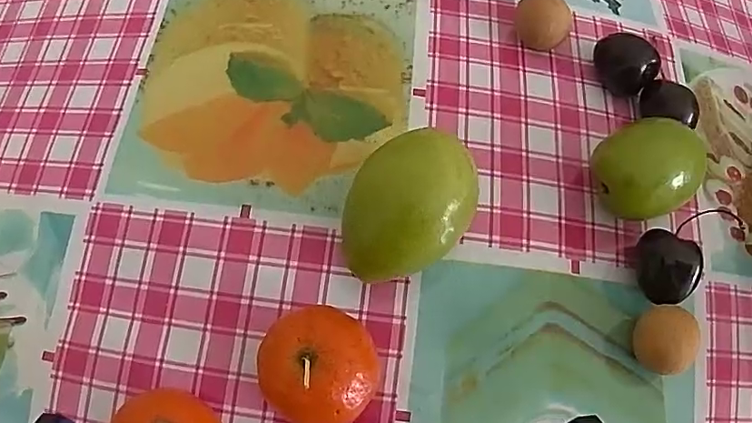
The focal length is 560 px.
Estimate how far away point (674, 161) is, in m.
0.168
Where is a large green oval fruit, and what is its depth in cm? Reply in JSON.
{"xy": [411, 199], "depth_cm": 16.8}
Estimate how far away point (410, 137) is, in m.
0.174
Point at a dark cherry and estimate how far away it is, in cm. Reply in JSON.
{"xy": [664, 96], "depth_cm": 19.2}
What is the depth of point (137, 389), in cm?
18.4
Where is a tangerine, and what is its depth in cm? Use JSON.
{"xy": [316, 356], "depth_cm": 15.7}
